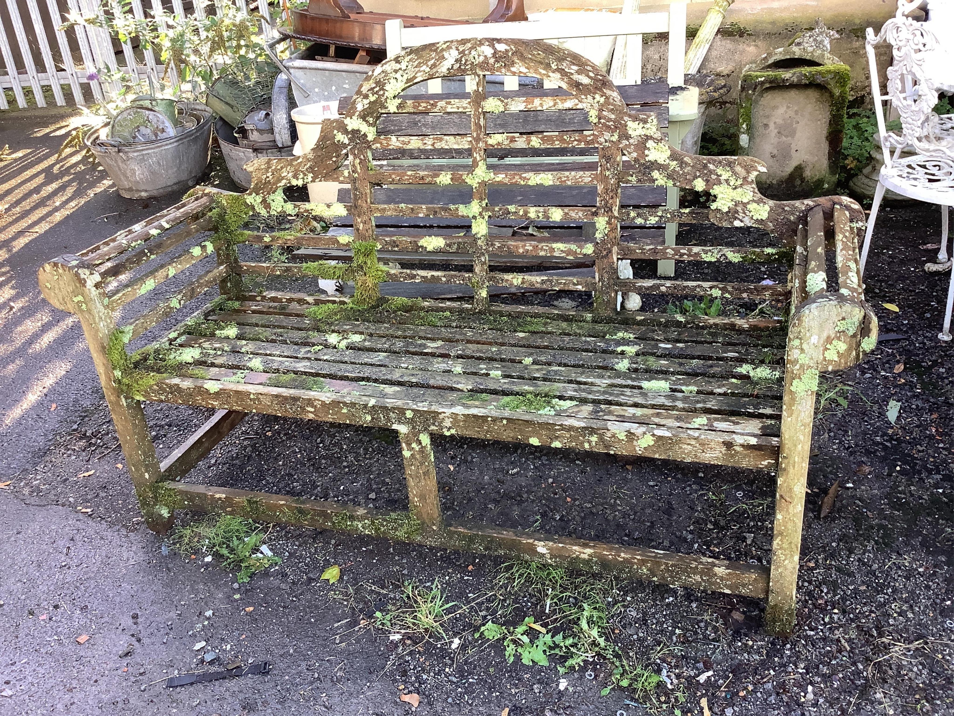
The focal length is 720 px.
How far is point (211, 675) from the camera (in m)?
2.17
